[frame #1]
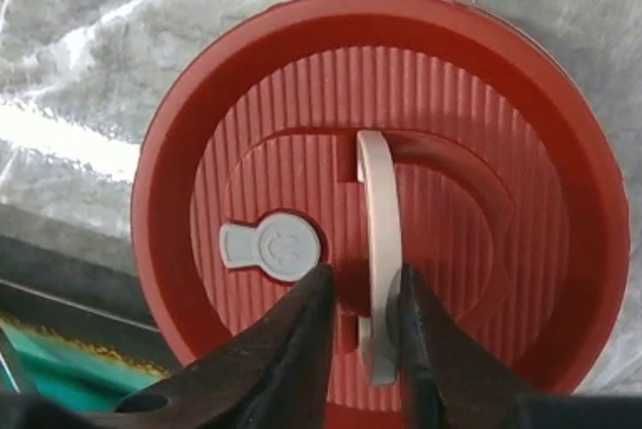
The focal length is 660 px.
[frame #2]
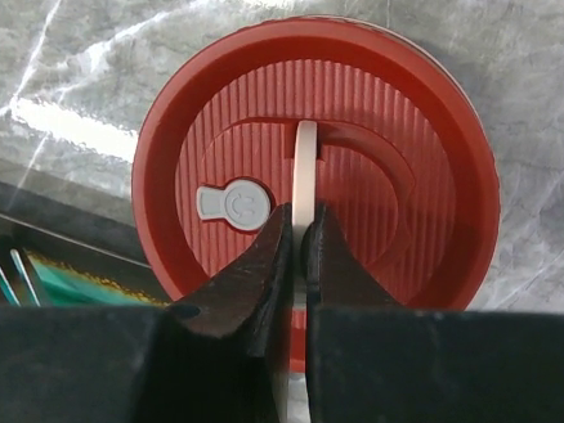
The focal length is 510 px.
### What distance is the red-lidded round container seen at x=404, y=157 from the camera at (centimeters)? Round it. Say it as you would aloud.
Fifteen centimetres

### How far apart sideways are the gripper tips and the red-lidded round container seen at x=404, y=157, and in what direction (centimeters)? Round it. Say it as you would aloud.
Right: three centimetres

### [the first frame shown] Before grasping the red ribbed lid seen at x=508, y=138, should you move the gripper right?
Yes

